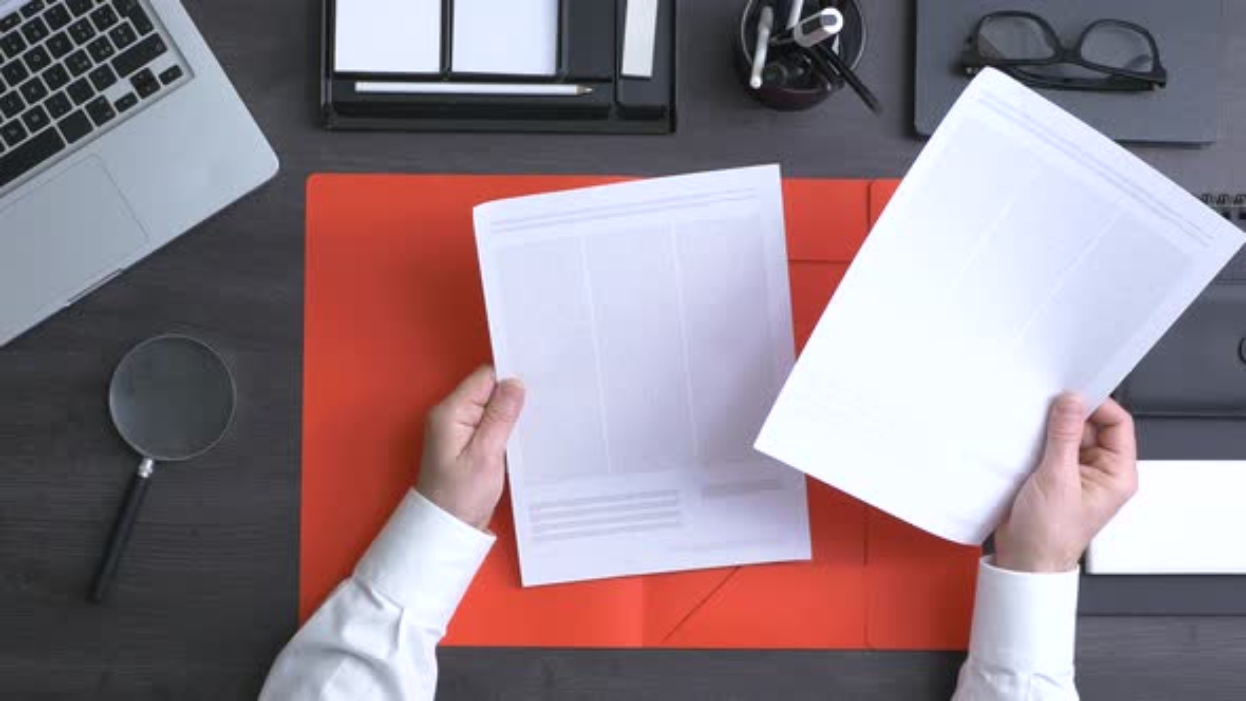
Input: Where along the depth axis is the magnifying glass, counting from the camera in centimetres?
Output: 107.0cm.
Input: the depth at the black eyeglasses in centimetres?
Output: 104.9cm.
Input: Now find how far the black eyeglasses @ (1080, 62) is from the magnifying glass @ (163, 421). Give it in centimetres.
Output: 70.3cm.
Input: quick q: the white document sheet @ (645, 374) under 44cm from the cam? Answer yes or no.
Output: No.
